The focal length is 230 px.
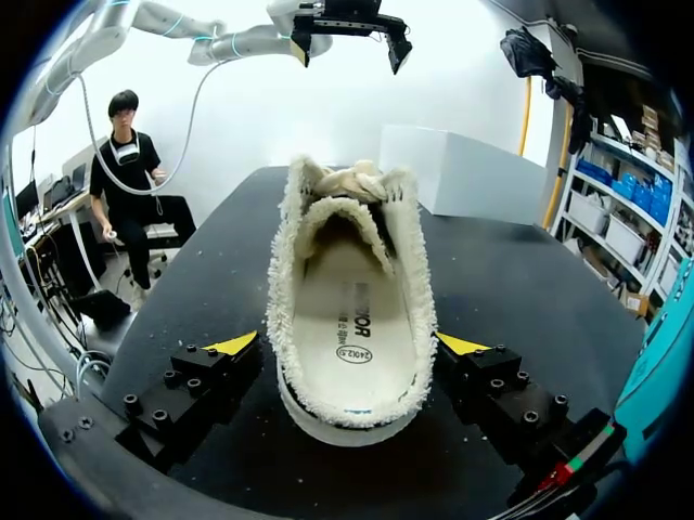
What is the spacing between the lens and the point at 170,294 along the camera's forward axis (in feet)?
0.510

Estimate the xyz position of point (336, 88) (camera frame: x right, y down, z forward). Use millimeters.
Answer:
(-75, -1046, 1135)

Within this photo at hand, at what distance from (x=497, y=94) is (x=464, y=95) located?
308 mm

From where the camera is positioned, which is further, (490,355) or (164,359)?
(164,359)

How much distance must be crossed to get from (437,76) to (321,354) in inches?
66.54

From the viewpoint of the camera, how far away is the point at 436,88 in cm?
112.6

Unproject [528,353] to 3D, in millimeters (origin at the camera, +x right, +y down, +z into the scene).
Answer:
(143, 77, 128)

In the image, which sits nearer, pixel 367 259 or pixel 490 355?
pixel 490 355

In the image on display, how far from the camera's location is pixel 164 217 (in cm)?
100.9

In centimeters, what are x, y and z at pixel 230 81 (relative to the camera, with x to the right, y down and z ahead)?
(-73.7, -109.5, 96.7)

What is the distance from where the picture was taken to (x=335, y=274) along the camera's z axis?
0.148 metres

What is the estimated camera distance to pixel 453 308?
0.174 meters

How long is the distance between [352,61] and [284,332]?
156.7 cm

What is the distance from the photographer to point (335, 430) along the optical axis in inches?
2.86

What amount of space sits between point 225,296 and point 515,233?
44.9 centimetres

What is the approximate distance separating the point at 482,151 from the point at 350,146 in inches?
47.65

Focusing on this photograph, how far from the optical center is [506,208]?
1.201ft

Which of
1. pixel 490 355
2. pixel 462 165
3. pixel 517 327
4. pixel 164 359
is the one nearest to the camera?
pixel 490 355

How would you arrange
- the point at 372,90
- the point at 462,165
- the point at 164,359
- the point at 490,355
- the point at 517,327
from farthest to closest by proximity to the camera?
the point at 372,90 → the point at 462,165 → the point at 517,327 → the point at 164,359 → the point at 490,355

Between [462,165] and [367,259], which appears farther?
[462,165]

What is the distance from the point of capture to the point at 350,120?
4.151 ft

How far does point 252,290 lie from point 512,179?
450 mm

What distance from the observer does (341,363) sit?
0.093 metres
